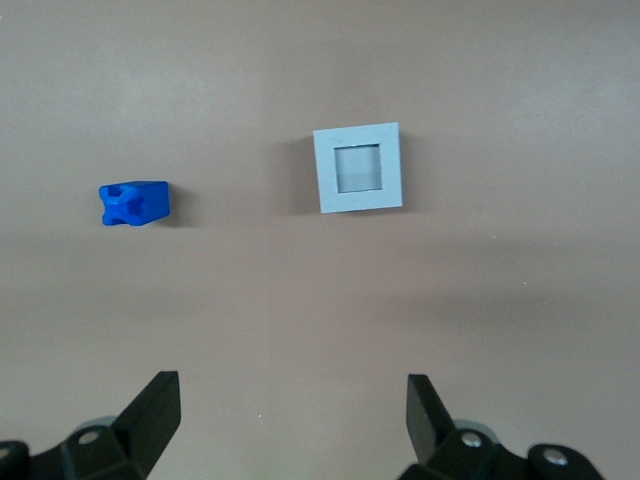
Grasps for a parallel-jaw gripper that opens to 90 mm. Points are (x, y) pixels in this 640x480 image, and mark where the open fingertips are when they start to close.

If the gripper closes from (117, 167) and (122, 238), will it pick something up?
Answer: Yes

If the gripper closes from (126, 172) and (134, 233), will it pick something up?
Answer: Yes

